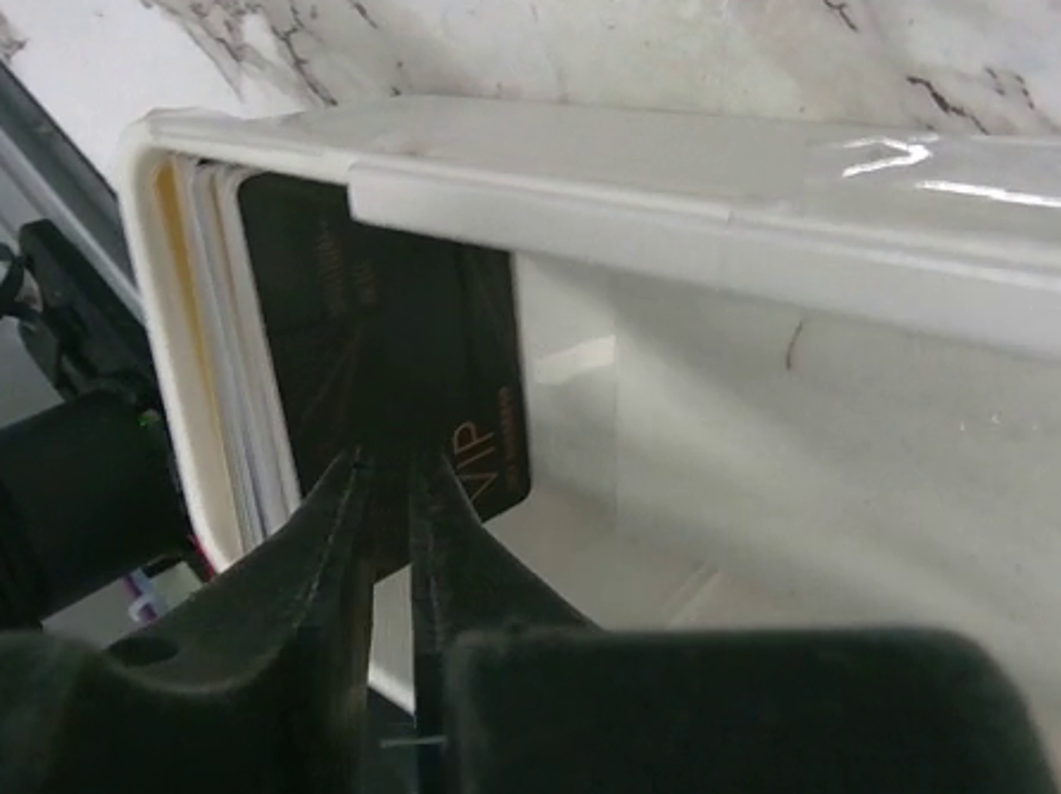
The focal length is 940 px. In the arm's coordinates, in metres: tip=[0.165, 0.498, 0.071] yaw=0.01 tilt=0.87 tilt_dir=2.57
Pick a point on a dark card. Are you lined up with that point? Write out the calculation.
Dark card: pixel (388, 326)
Spot straight below the gripper: (589, 369)
Error right in the picture ≈ -0.024 m
Error up in the picture ≈ 0.011 m
Picture right, in the arm's axes = (cos(yaw), sin(yaw)) = (cos(0.01), sin(0.01)) = (1.000, 0.010)
Picture up, in the arm's axes = (-sin(yaw), cos(yaw)) = (-0.010, 1.000)
Move = error right × picture right + error up × picture up = -0.024 × (1.000, 0.010) + 0.011 × (-0.010, 1.000) = (-0.024, 0.011) m
New position = tip + move = (0.165, 0.498) + (-0.024, 0.011) = (0.141, 0.509) m
Length of the move = √((-0.024)² + 0.011²) = 0.026 m
Lined up (within 0.02 m)? 0.026 ≥ 0.02, so no
